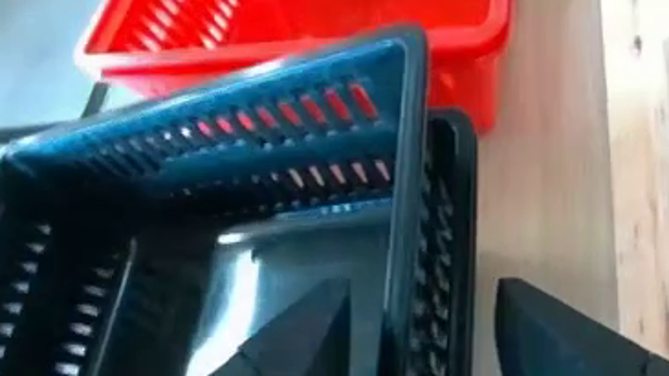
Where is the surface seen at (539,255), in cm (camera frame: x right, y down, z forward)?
(6.4, 2.1, 18.1)

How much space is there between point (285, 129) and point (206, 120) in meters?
0.023

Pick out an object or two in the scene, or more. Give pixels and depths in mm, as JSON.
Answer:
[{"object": "shelf", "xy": [563, 107], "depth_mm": 205}]

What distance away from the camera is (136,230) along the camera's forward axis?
22.0 cm

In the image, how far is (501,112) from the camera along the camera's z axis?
0.213 metres

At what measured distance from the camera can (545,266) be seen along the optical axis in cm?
17.9

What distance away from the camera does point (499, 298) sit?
10.7 centimetres

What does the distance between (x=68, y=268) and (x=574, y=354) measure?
18.3 centimetres

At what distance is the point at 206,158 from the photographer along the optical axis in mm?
182

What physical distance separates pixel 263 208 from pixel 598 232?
10.7 centimetres

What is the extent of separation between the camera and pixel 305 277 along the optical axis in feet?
0.604

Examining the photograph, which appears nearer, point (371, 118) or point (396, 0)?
point (371, 118)

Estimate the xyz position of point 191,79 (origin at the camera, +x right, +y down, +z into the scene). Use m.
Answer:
(-0.048, -0.037, 0.208)

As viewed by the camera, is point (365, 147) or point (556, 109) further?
point (556, 109)

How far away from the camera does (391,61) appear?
5.39 inches

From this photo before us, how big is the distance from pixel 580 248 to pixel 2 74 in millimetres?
2686

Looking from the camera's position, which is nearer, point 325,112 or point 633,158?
point 325,112

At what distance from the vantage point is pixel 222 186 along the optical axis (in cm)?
19.1
